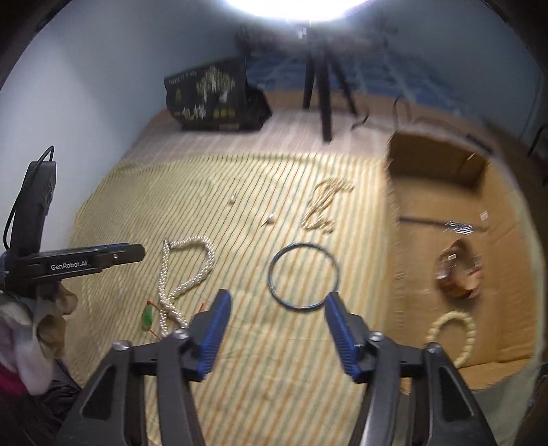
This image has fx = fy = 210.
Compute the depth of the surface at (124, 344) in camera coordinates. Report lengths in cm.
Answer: Approximately 6.1 centimeters.
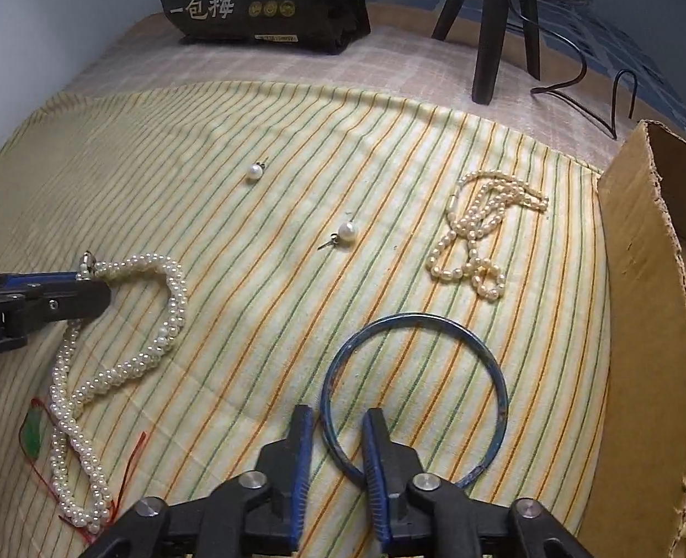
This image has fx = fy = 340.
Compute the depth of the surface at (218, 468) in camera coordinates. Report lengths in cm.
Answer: Approximately 10.6 centimeters.
